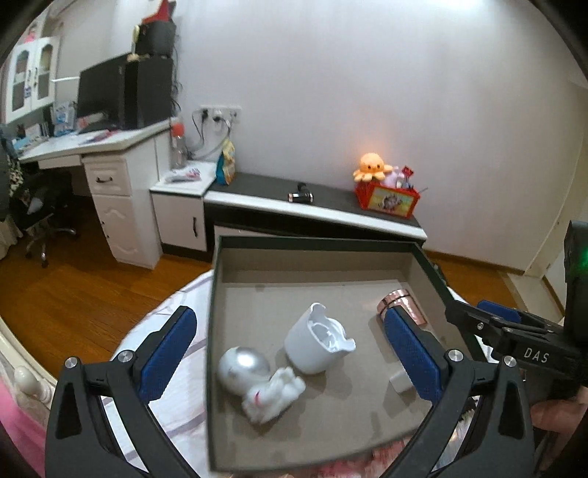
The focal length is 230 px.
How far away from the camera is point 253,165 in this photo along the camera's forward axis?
4.155 feet

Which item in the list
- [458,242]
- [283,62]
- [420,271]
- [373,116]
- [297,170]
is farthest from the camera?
[458,242]

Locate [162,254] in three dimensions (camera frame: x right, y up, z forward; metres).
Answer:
(-0.763, -0.075, 1.215)

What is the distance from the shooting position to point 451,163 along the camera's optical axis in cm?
114.2

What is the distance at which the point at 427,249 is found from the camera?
5.178ft

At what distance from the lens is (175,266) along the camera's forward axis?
1177 millimetres

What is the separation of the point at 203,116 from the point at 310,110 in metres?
0.597

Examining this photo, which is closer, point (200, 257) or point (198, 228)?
point (198, 228)

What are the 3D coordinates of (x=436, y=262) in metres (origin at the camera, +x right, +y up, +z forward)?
(1.219, -0.172, 1.576)

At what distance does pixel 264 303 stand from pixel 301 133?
1115 mm

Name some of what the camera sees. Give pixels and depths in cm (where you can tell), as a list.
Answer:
- silver-headed white figurine [257,379]: 14.2 cm
- rose-gold tin [411,306]: 21.9 cm
- small white charger block [399,381]: 17.6 cm
- dark-rimmed box [215,302]
- white desk [92,154]

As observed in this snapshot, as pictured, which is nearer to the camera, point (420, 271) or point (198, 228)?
point (420, 271)

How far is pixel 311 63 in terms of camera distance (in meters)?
0.894

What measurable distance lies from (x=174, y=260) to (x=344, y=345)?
1.257 m

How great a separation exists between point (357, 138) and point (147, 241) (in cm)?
127.7

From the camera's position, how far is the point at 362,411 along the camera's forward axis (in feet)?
0.534

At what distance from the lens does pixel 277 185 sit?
3.976 ft

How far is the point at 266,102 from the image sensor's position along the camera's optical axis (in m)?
1.042
